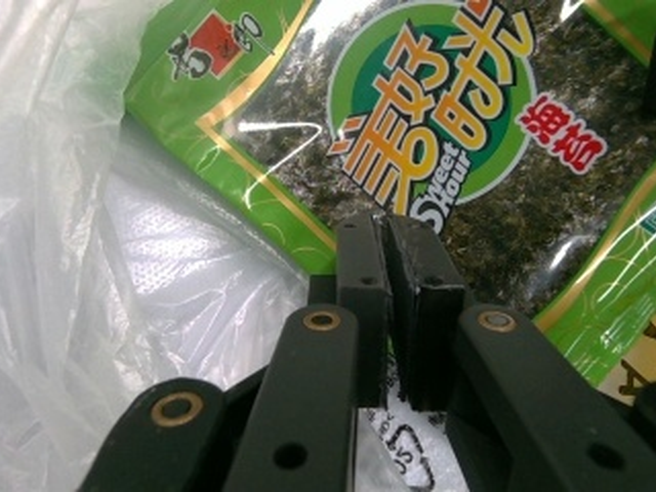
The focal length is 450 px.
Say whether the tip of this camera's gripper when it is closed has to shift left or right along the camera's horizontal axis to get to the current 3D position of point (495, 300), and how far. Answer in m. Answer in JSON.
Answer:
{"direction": "right", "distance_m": 0.028}

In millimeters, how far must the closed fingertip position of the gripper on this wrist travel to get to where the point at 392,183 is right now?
18

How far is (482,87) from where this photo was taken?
11.0 cm

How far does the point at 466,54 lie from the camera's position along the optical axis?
0.361 feet

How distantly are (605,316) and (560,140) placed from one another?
0.144 ft

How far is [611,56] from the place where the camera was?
0.350 feet

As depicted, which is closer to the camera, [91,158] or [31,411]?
[31,411]

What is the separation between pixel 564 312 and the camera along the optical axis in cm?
10.5

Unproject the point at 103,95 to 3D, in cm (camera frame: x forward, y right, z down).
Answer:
(11.9, -5.9, -4.0)

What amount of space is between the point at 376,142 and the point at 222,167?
40 mm

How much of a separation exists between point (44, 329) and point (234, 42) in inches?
3.23

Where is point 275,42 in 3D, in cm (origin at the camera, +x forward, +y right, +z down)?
(11.3, -1.3, -5.2)

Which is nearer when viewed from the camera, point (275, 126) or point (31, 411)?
point (31, 411)

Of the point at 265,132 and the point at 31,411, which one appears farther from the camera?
the point at 265,132

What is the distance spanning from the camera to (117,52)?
0.122 metres

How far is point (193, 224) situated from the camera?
0.117 m

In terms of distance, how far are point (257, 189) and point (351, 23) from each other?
4.8cm

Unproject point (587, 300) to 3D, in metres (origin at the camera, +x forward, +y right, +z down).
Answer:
(0.106, 0.063, 0.013)

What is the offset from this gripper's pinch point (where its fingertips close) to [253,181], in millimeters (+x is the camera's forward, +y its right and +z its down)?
(2, -31, -18)

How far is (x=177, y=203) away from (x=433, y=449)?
0.290 feet

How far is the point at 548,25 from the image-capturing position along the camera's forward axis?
10.8 centimetres

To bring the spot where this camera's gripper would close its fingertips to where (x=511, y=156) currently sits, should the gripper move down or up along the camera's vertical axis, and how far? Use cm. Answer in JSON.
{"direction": "up", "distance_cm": 2.4}

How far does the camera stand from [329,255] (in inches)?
4.17

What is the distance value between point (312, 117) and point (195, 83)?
0.031 m

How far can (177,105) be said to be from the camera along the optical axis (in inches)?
4.53
